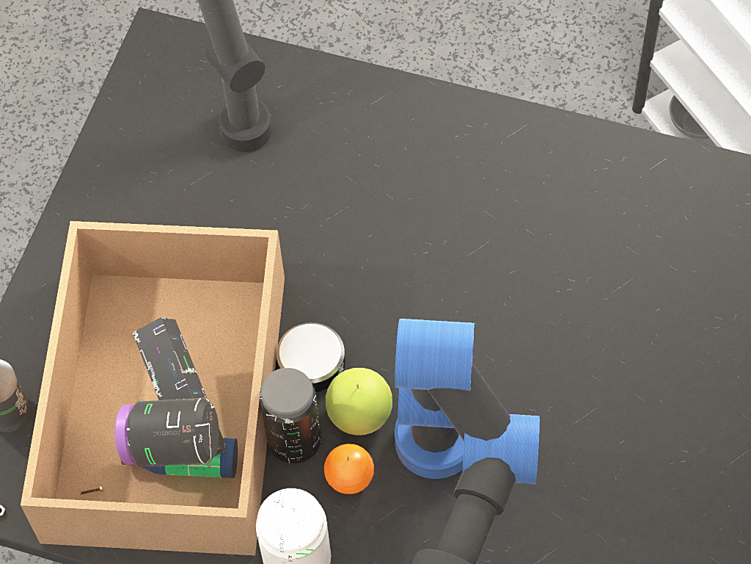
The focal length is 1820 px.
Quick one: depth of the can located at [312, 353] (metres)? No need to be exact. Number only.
2.3
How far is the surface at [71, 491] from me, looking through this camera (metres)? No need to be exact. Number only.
2.2
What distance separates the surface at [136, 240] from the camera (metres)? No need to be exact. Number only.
2.3
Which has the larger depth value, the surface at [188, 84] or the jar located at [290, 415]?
surface at [188, 84]
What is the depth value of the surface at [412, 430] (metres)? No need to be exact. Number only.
2.2
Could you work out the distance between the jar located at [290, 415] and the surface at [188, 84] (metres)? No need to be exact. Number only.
0.6
